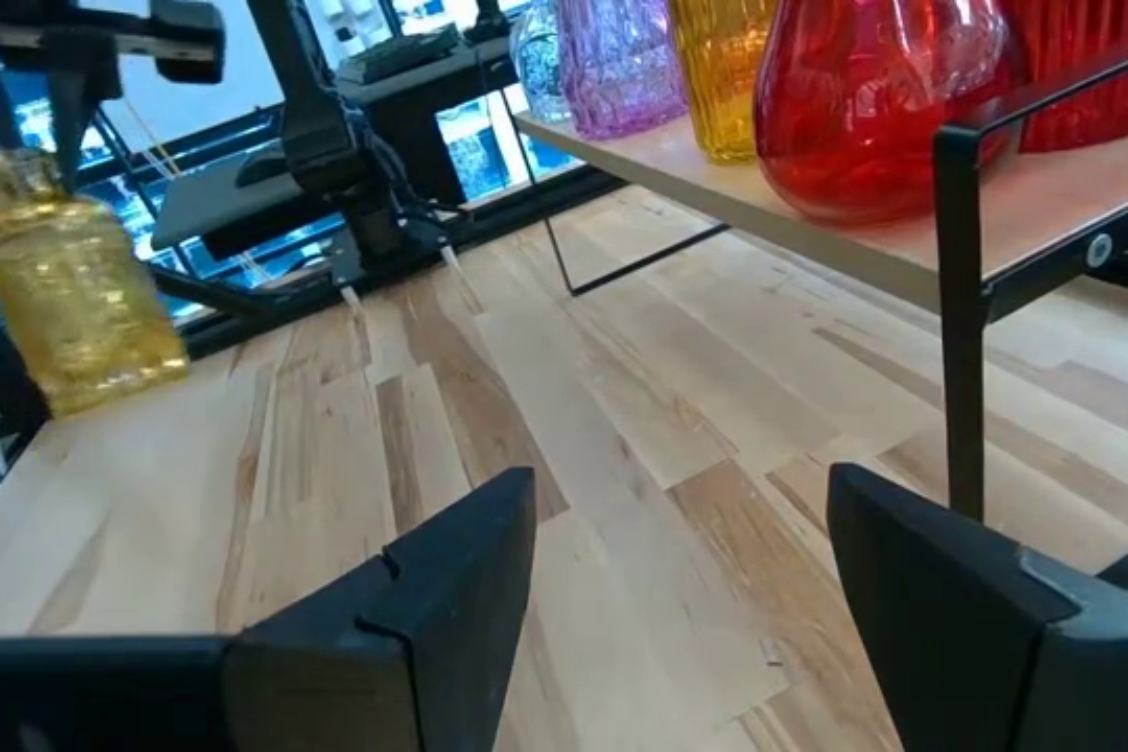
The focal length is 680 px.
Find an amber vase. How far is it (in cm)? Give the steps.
Location: (90, 326)
Edges: (1, 153), (123, 393)
Size in the image = sqrt((123 - 1)^2 + (393 - 153)^2) = 269 px
Real size ≈ 12.5 cm
Depth = focal length * real size / size in the image = 680 * 12.5 / 269 = 31.6 cm
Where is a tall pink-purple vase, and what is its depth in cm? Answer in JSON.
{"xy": [623, 90], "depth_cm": 33.0}
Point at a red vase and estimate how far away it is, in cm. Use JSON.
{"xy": [880, 65], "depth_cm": 16.1}
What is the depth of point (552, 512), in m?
0.344
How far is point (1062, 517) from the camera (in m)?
0.262
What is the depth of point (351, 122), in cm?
63.4
